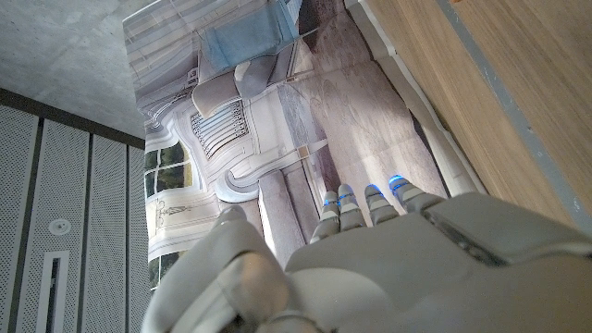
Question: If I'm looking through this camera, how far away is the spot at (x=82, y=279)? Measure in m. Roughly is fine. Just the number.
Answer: 1.01

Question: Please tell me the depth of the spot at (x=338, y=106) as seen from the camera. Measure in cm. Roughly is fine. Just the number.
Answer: 45

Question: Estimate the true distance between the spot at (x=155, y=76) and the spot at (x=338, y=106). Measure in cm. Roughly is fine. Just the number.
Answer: 80

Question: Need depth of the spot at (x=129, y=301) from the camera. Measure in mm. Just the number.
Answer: 1135

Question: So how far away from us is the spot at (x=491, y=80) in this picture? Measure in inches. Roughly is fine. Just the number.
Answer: 9

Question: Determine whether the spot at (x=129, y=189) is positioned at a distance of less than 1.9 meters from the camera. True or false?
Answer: True

